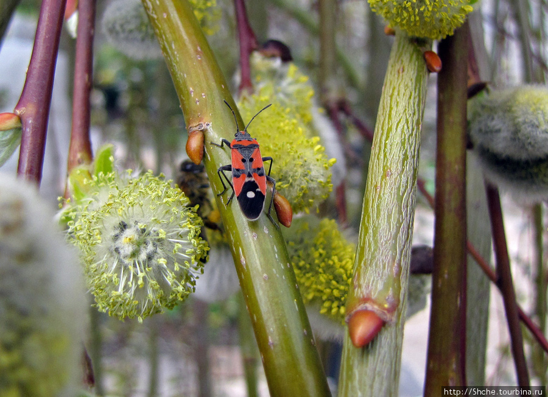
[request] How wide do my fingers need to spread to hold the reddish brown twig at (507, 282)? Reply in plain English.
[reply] I'd estimate 0.002 m.
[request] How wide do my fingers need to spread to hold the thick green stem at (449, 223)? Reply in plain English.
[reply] I'd estimate 0.004 m.
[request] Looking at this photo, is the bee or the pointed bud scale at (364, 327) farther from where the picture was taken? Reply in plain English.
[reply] The more distant is the bee.
